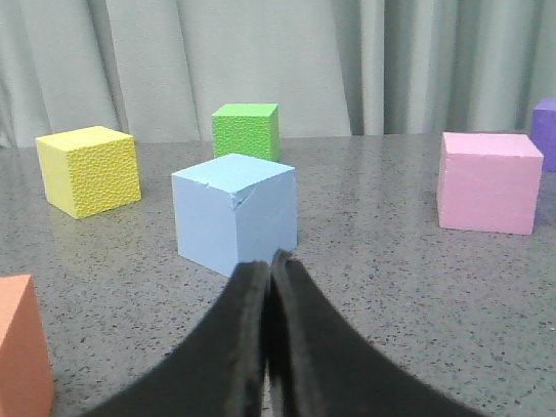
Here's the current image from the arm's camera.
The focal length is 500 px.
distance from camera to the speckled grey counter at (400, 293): 302 mm
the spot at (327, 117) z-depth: 637 mm
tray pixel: tray not found
